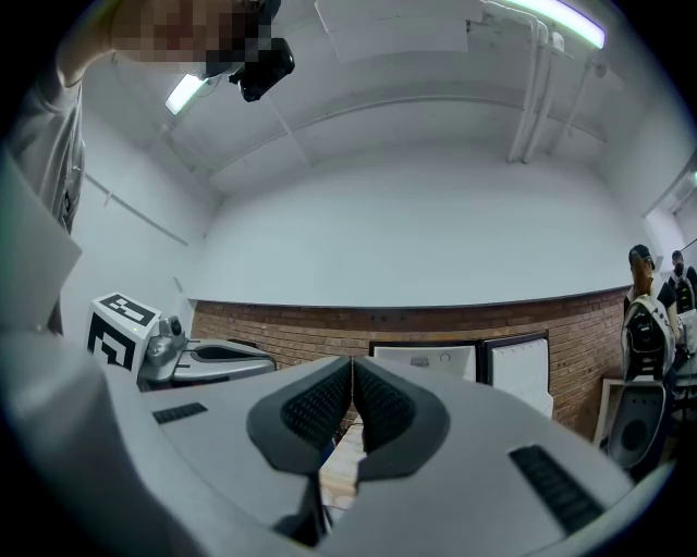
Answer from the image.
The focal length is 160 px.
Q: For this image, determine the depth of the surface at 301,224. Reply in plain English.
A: The distance from the camera to the surface at 301,224 is 132.1 cm.
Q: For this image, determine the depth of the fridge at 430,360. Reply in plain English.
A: The distance from the camera to the fridge at 430,360 is 67.8 cm.
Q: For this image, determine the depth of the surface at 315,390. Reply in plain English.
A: The distance from the camera to the surface at 315,390 is 6.7 cm.
